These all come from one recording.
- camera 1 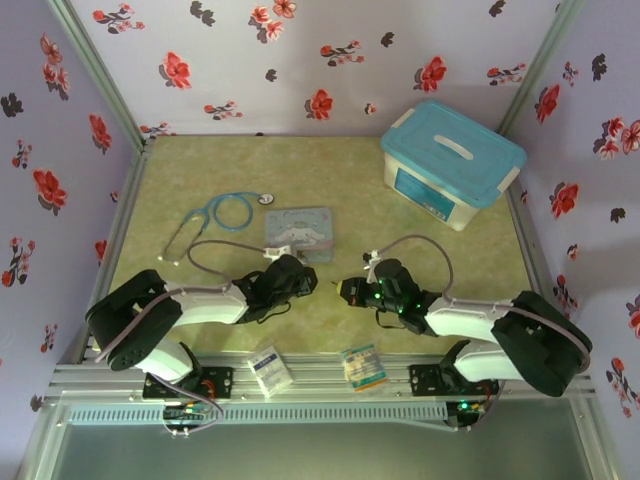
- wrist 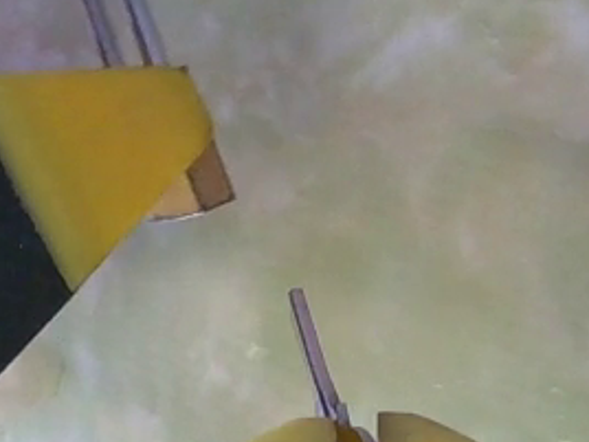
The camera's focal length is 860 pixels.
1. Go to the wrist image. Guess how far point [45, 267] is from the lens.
12.7 centimeters
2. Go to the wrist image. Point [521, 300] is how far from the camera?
14.2 centimeters
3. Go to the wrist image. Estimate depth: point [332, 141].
17.7 centimeters
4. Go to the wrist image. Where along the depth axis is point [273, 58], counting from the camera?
19.3 centimeters
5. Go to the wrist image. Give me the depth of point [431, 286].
15.6 centimeters
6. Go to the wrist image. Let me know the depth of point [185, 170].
15.6 centimeters
